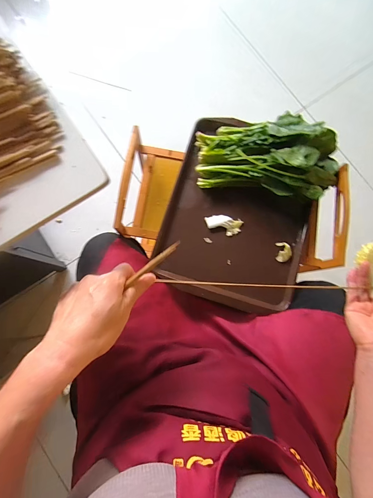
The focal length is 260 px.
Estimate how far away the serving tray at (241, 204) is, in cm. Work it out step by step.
Endpoints: (247, 122), (190, 293)
Real size ≈ 41.1 cm
Apparent size = sqrt((247 - 190)^2 + (293 - 122)^2) = 180 px
Distance from the camera = focal length * real size / apparent size = 260 * 41.1 / 180 = 59.4 cm
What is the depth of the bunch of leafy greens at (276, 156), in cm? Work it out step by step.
Endpoints: (196, 146), (336, 160)
Real size ≈ 31.6 cm
Apparent size = sqrt((336 - 196)^2 + (160 - 146)^2) = 141 px
Distance from the camera = focal length * real size / apparent size = 260 * 31.6 / 141 = 58.3 cm
